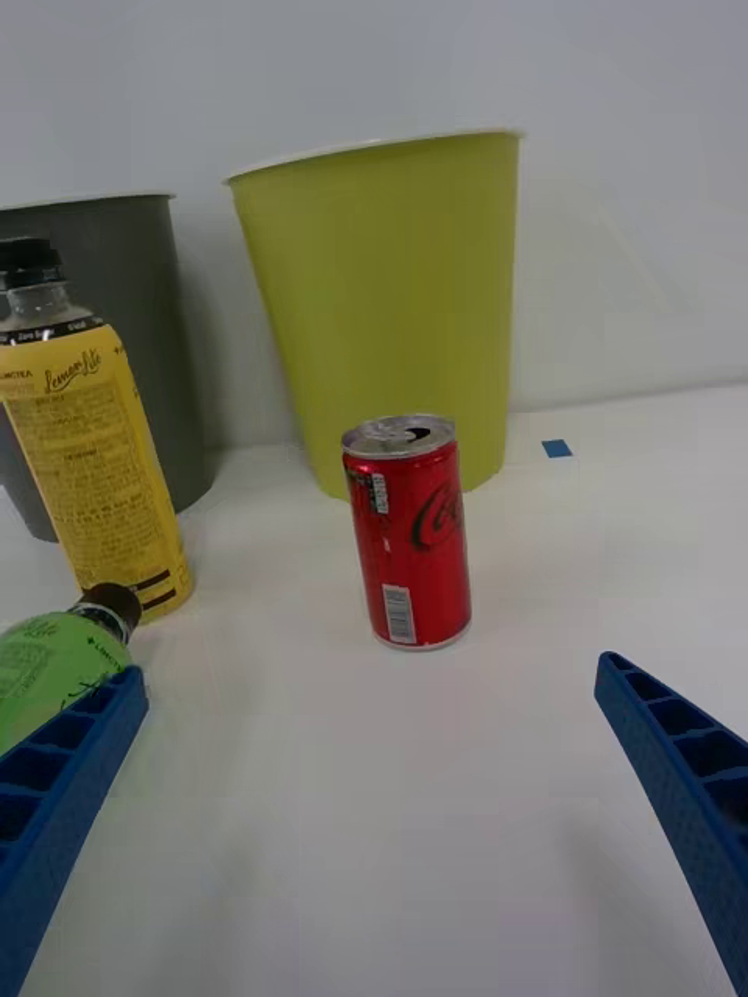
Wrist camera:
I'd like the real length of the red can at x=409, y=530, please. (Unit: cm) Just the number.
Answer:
11.0
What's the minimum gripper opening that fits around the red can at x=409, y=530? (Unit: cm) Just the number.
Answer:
4.9
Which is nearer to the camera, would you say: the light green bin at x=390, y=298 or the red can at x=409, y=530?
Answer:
red can
